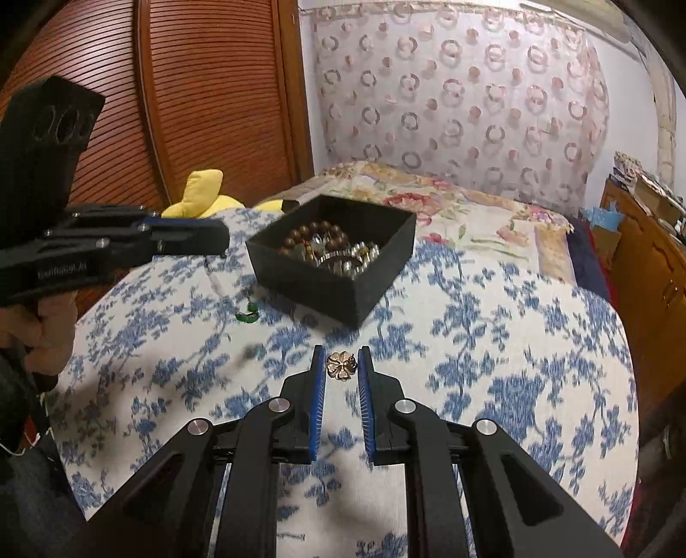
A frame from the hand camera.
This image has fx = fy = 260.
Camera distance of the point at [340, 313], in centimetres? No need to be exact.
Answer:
23cm
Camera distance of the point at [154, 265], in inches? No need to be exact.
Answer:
14in
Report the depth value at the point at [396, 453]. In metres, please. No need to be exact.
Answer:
0.07m
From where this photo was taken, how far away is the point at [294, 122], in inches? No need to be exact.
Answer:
47in
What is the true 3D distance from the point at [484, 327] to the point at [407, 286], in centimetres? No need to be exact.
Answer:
9cm
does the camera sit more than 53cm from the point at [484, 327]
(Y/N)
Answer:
N
